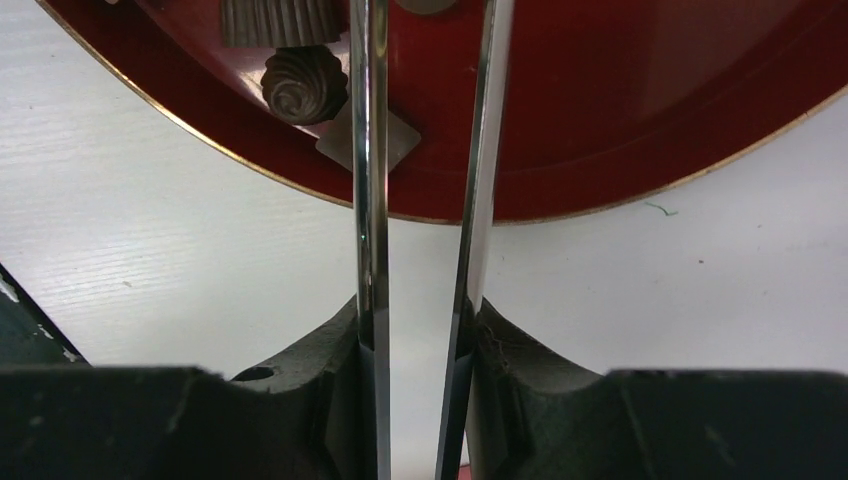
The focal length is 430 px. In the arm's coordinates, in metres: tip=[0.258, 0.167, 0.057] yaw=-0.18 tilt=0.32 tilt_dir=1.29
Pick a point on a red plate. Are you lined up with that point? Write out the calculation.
Red plate: at (658, 84)
Going straight down, the gripper lands at: (414, 218)
Gap right in the image ≈ 0.091 m
Gap up in the image ≈ 0.058 m
Image right, in the arm's axes = (cos(yaw), sin(yaw)) = (cos(-0.18), sin(-0.18)) = (0.984, -0.179)
Image up, in the arm's axes = (-sin(yaw), cos(yaw)) = (0.179, 0.984)
Move = gap right · image right + gap up · image up = 0.091 · (0.984, -0.179) + 0.058 · (0.179, 0.984) = (0.100, 0.041) m
Target = tip + move = (0.258, 0.167) + (0.100, 0.041) = (0.358, 0.208) m
Distance to move = √(0.100² + 0.041²) = 0.108 m
Lined up (within 0.02 m)? 0.108 ≥ 0.02, so no
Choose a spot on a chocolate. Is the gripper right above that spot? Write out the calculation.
Chocolate: at (304, 79)
Going straight down, the gripper lands at: (414, 218)
Gap right in the image ≈ -0.035 m
Gap up in the image ≈ 0.064 m
Image right, in the arm's axes = (cos(yaw), sin(yaw)) = (cos(-0.18), sin(-0.18)) = (0.984, -0.179)
Image up, in the arm's axes = (-sin(yaw), cos(yaw)) = (0.179, 0.984)
Move = gap right · image right + gap up · image up = -0.035 · (0.984, -0.179) + 0.064 · (0.179, 0.984) = (-0.023, 0.069) m
Target = tip + move = (0.258, 0.167) + (-0.023, 0.069) = (0.235, 0.236) m
Distance to move = √((-0.023)² + 0.069²) = 0.073 m
Lined up (within 0.02 m)? 0.073 ≥ 0.02, so no
